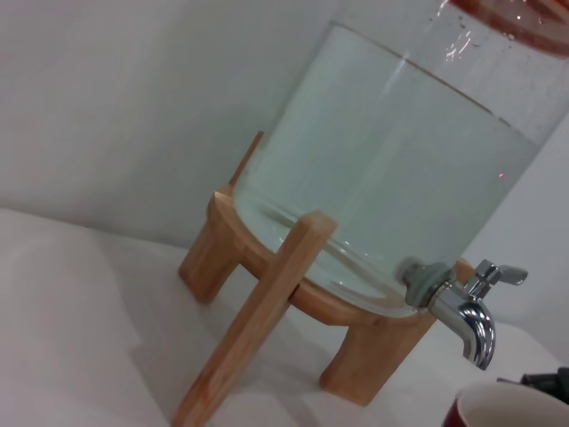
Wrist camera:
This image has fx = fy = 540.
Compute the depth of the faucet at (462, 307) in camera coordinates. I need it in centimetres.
Close to 29.4 cm.
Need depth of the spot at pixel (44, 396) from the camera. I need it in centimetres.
I'd estimate 27.0 cm.
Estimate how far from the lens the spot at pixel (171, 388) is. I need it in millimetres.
Roughly 325 mm.
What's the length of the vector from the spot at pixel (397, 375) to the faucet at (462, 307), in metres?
About 0.229 m, straight-line.
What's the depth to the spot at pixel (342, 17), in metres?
It's roughly 0.298 m from the lens.
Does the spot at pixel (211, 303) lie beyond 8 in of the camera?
Yes.
